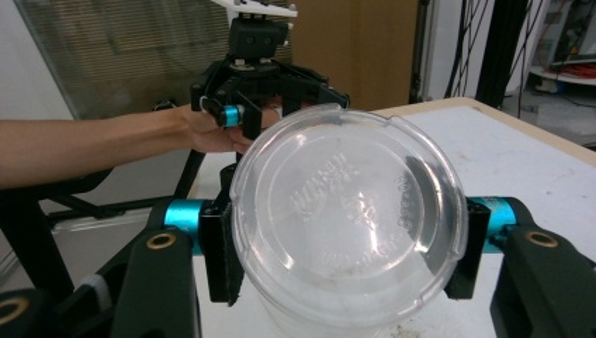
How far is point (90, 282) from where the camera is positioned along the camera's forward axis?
0.06m

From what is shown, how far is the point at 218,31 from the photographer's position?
216.2 cm

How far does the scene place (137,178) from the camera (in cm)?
161.6

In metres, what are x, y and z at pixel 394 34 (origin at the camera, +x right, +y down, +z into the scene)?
(0.549, -0.761, 1.731)

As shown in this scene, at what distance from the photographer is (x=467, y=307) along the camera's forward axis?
9.41 inches

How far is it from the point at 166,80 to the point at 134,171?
884 mm

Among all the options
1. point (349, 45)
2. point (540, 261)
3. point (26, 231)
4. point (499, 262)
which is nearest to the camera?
point (540, 261)

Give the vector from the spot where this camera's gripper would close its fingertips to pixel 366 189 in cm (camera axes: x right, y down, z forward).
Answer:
(0.9, -0.1, -3.4)

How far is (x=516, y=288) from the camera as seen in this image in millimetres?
66

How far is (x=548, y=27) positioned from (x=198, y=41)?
2603 millimetres

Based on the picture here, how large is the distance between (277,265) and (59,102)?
281.1cm

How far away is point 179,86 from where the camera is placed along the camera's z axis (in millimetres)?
2310

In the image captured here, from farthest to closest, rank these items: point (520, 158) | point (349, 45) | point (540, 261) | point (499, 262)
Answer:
point (349, 45) → point (520, 158) → point (499, 262) → point (540, 261)

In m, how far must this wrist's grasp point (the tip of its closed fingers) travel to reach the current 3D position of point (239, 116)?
0.13

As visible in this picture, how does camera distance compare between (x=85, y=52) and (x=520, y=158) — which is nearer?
(x=520, y=158)

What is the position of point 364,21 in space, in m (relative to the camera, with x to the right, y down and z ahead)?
(0.367, -0.802, 1.666)

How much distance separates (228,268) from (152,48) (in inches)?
96.58

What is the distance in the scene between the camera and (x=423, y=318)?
9.26 inches

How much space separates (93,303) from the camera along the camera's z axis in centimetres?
6.1

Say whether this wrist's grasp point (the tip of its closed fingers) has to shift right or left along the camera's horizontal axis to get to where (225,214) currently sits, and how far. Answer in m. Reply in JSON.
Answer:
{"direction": "left", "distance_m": 0.027}

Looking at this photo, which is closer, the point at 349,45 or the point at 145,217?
the point at 145,217

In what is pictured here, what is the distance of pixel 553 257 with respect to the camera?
0.06m

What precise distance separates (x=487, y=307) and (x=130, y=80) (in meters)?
2.54

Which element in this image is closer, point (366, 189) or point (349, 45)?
point (366, 189)

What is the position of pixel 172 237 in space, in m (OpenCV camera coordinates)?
(-0.029, 0.016, 0.069)

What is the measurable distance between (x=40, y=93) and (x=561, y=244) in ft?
9.48

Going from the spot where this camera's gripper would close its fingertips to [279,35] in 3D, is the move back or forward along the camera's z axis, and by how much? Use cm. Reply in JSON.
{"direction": "forward", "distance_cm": 16.5}
